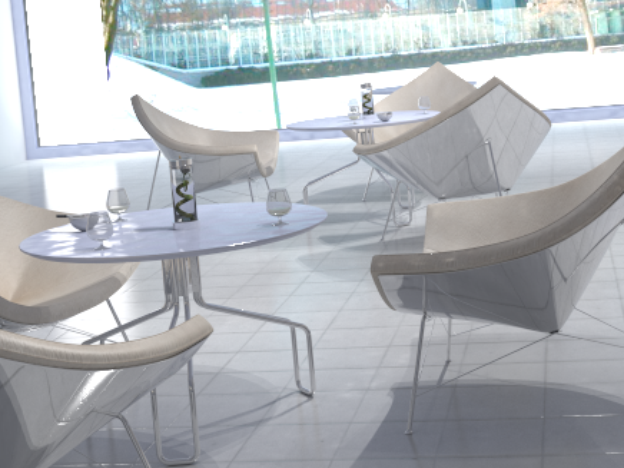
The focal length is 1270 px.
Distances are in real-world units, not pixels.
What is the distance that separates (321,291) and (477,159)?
109cm

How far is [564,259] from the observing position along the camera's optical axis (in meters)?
3.07

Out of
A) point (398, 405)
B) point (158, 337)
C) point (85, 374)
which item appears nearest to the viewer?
point (85, 374)

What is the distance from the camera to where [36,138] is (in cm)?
1232

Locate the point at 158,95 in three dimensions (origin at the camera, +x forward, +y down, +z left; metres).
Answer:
(13.69, -1.51, 1.67)

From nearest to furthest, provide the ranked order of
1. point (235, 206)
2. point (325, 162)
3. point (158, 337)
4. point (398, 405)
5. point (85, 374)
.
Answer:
point (85, 374) → point (158, 337) → point (398, 405) → point (235, 206) → point (325, 162)

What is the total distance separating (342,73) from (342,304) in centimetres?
871

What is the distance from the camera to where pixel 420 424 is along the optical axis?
3.32 metres

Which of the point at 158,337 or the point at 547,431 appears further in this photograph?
the point at 547,431

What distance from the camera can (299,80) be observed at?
1337cm

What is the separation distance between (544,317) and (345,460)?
2.00 ft

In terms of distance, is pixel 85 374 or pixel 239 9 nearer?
pixel 85 374

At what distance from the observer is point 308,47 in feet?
43.6

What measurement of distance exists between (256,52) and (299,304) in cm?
885

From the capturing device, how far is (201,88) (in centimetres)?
1359

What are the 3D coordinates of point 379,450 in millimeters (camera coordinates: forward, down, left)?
(3152, 522, -165)

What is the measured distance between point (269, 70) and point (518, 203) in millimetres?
9807

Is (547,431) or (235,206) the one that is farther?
(235,206)

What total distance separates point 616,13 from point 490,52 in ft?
4.32

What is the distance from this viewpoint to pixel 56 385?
7.48 ft

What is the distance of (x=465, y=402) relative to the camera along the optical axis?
346 cm

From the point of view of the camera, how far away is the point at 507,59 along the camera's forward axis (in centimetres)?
1292

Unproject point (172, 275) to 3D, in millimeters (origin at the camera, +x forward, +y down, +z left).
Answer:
(3404, 108, 371)
